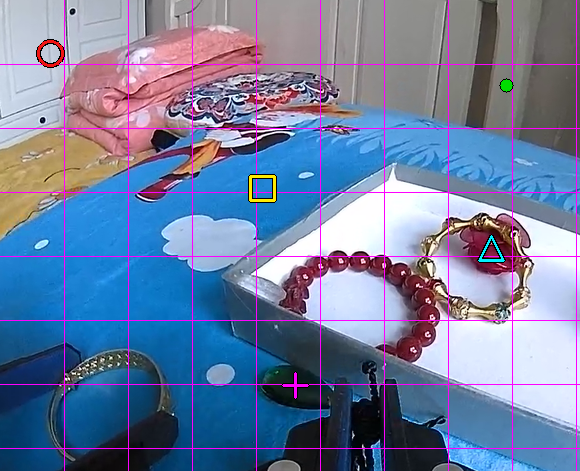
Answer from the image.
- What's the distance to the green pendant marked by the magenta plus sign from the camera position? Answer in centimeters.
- 15.4 cm
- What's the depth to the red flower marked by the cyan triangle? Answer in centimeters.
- 20.3 cm
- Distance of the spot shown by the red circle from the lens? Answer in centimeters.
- 166.5 cm
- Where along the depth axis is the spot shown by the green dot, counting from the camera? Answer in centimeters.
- 70.2 cm
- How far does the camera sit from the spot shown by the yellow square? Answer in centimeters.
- 33.1 cm
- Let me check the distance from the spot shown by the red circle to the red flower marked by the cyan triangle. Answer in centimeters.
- 219.6 cm
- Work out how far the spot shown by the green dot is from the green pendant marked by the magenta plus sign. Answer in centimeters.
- 78.0 cm
